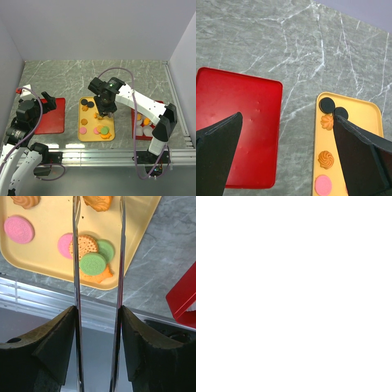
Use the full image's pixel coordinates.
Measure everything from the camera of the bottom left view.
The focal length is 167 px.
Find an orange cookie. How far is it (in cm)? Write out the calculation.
Location: (97, 198)
Edges: (84, 200), (111, 200)
Size in pixels = 111 − 84 = 27 px
True size ≈ 3.9 cm
Depth = focal length × true size ÷ size in pixels = 167 × 3.9 ÷ 27 = 24.1 cm
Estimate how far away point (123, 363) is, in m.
0.516
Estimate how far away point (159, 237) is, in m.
0.275
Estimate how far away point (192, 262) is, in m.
0.301
